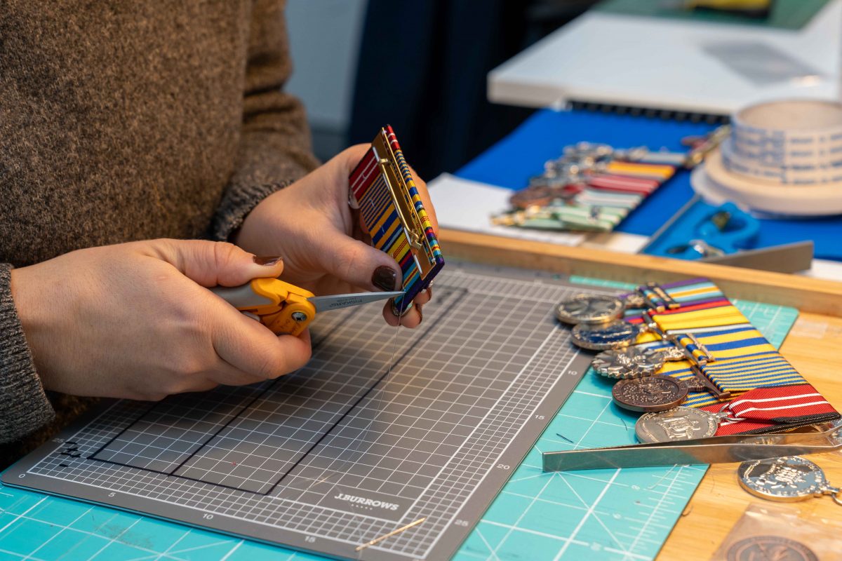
What is the longest dimension of the round medal at (784, 479)?
(A) 0.020 metres
(B) 0.043 metres
(B)
Now find how far the group of mounted medals at (643, 362) is from the silver medal at (676, 425).
(A) 0.054 metres
(B) 0.030 metres
(C) 0.097 metres
(A)
Camera-to-round medal at (784, 479) range?
(A) 1.065 metres
(B) 0.619 metres
(C) 0.359 metres
(B)
please estimate depth for the yellow-handled scissors at (290, 303)
(A) 0.466 metres
(B) 0.674 metres
(B)
